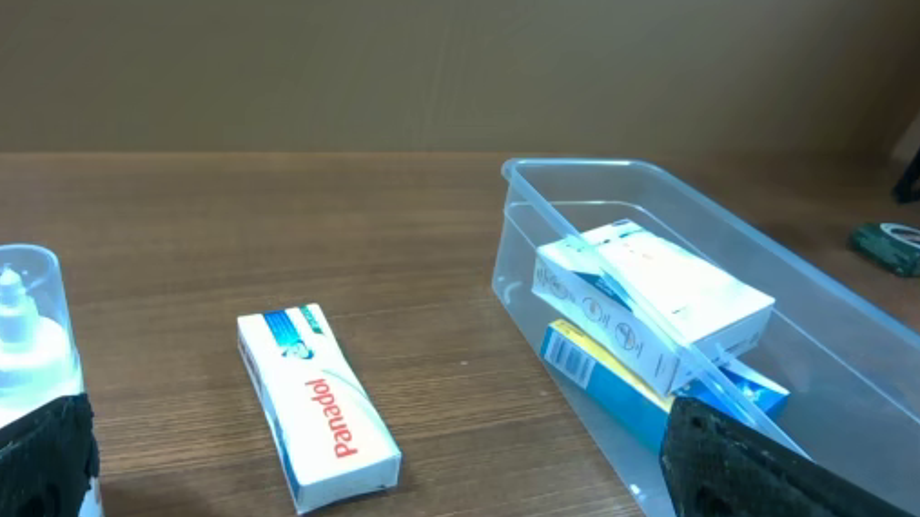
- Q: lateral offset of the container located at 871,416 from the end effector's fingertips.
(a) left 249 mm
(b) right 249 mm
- b
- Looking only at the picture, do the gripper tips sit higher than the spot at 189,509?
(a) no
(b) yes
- b
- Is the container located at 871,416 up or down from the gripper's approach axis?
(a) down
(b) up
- a
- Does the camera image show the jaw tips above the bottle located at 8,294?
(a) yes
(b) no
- b
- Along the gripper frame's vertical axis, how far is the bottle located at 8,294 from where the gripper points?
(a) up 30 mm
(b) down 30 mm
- b
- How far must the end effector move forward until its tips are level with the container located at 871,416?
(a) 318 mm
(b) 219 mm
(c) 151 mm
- c
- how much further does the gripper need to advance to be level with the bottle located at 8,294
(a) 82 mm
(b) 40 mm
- a
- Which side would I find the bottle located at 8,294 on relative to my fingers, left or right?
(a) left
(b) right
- a
